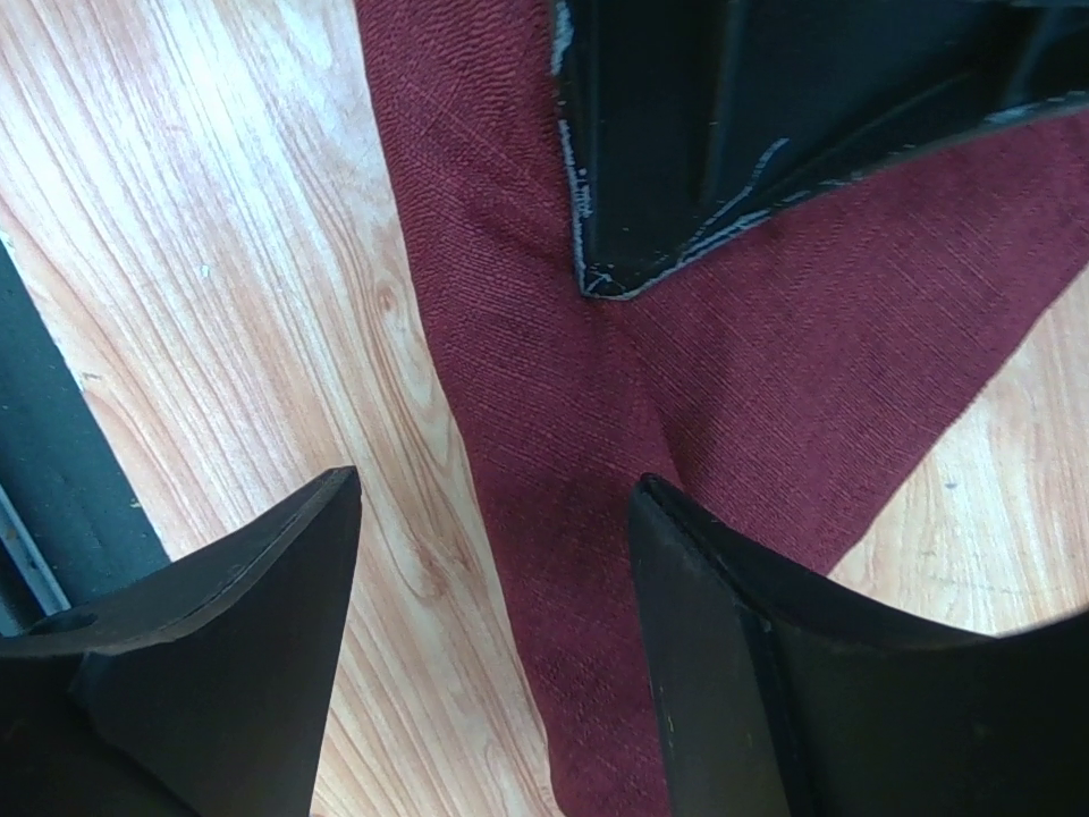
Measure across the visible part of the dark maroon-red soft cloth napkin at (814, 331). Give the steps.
Actual span ~ 16.7 cm
Edges: (457, 421), (1083, 265)
Span in the image = sqrt((1083 - 457)**2 + (421 - 265)**2) = 645 px
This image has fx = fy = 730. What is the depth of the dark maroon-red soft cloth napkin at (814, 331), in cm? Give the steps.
Depth = focal length * actual span / span in the image = 730 * 16.7 / 645 = 18.9 cm
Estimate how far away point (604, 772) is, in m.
0.188
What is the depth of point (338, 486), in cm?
13.4
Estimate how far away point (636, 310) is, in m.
0.178
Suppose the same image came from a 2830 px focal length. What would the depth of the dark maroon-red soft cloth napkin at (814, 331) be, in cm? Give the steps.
Depth = focal length * actual span / span in the image = 2830 * 16.7 / 645 = 73.3 cm
